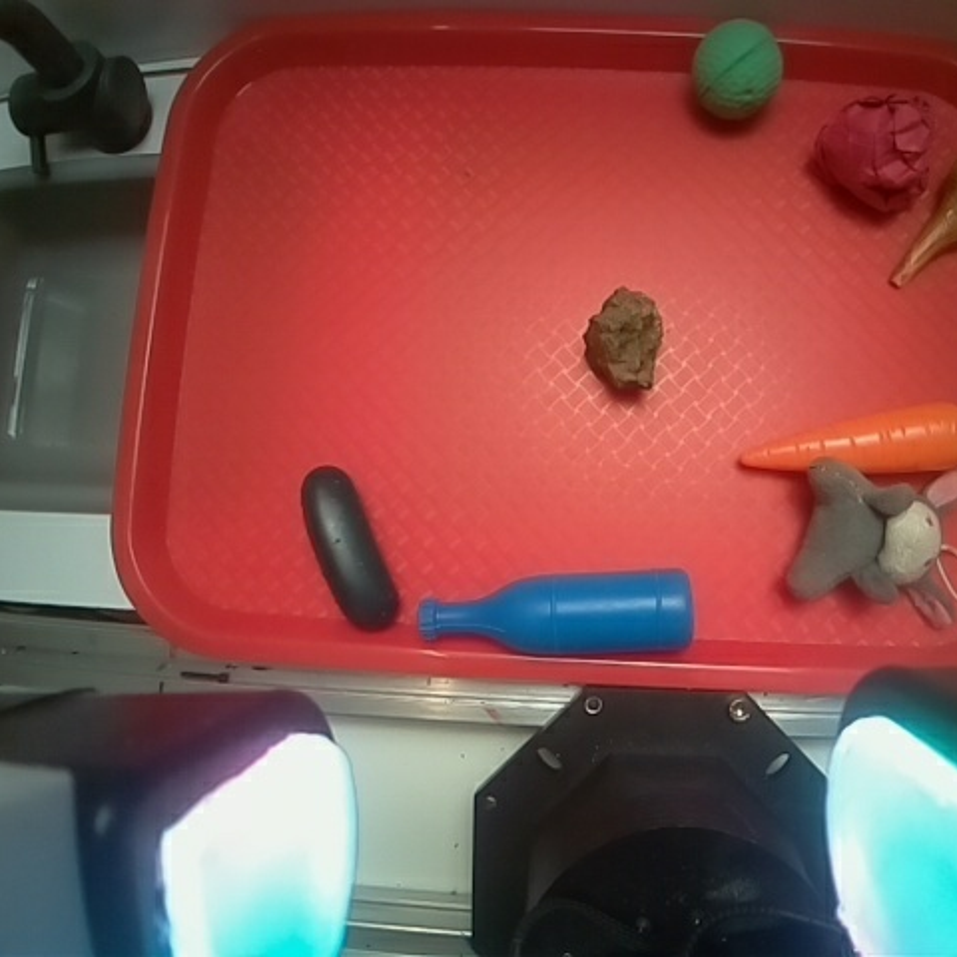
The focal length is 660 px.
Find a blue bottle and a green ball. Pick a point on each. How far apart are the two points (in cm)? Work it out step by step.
Blue bottle: at (559, 613), depth ≈ 28.0 cm
Green ball: at (736, 68), depth ≈ 30.1 cm
Gap across the image ≈ 26.5 cm
Depth gap = 30.1 − 28.0 = 2.1 cm
Distance = √(gap across the image² + depth gap²) = √(26.5² + 2.1²) = 26.6 cm
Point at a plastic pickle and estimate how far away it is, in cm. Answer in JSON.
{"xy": [347, 545], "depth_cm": 29.2}
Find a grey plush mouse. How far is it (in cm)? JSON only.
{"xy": [866, 535], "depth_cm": 28.1}
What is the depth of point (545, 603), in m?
0.282
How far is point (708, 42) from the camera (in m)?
0.305
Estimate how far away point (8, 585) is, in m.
0.325
